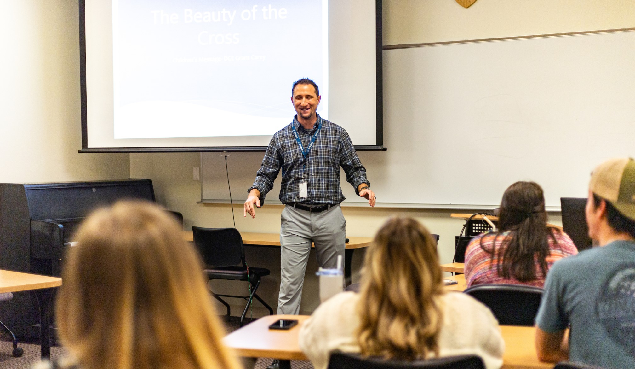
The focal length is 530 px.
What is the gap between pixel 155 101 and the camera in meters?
4.54

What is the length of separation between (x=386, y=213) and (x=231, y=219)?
1.41 meters

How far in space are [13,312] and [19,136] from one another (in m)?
1.40

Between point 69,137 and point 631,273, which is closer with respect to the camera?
point 631,273

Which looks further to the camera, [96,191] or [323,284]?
[96,191]

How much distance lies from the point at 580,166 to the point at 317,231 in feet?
6.51

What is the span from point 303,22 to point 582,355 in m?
3.36

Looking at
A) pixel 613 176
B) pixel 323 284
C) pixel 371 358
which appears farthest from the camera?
pixel 323 284

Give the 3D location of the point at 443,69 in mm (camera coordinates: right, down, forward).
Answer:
(968, -883, 4090)

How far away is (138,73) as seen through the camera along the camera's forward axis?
4.57 meters

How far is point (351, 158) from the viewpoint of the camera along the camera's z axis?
139 inches

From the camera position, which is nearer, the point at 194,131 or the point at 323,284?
the point at 323,284

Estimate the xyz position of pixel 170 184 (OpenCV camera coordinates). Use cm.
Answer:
(-137, 0, 500)

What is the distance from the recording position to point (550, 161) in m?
3.87

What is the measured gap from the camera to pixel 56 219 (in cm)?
406

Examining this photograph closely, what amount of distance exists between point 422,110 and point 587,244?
176 centimetres

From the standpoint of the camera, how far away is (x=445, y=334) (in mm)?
1183

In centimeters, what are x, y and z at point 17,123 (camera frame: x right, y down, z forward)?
(-243, -49, 432)

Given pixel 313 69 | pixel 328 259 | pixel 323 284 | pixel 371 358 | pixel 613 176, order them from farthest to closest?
1. pixel 313 69
2. pixel 328 259
3. pixel 323 284
4. pixel 613 176
5. pixel 371 358

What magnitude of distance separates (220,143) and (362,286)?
11.0ft

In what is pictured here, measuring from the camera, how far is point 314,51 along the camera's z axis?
4129mm

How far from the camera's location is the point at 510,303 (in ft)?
5.88

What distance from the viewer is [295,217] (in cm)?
337
